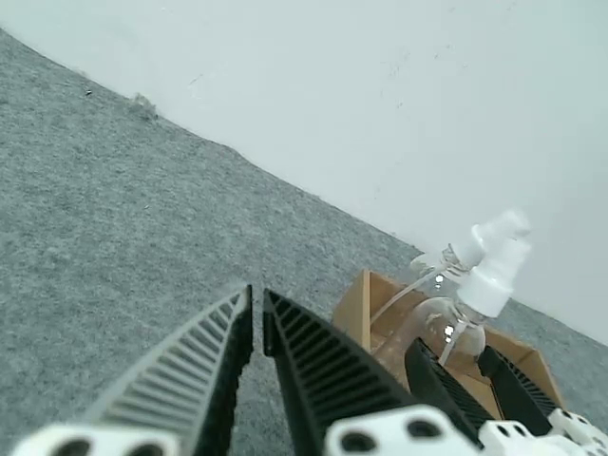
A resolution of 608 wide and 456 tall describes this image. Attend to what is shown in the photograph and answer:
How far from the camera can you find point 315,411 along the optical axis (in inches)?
3.30

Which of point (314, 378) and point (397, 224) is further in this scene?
point (397, 224)

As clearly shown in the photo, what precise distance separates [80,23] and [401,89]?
29.5 centimetres

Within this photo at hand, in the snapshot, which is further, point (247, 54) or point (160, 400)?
point (247, 54)

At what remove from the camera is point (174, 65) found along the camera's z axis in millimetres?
401

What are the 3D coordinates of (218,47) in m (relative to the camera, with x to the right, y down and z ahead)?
(-0.068, -0.159, 0.386)

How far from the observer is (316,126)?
0.414 m

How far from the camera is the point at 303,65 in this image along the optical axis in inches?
14.99

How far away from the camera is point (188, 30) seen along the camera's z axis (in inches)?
15.05

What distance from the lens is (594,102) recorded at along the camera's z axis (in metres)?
0.348

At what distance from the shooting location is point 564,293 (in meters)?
0.456

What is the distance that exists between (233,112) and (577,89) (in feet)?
0.973

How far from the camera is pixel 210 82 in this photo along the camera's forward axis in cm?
40.5

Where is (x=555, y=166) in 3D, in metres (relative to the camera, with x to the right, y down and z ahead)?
(0.233, -0.053, 0.386)

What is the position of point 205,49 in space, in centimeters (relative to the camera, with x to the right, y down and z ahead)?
(-8.0, -15.9, 38.9)

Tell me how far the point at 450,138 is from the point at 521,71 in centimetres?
7.5

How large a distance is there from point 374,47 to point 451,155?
0.122 m

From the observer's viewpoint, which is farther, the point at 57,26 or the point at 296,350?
the point at 57,26

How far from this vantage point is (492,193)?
16.32 inches

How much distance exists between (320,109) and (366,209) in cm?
11.9

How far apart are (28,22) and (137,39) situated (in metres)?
0.102
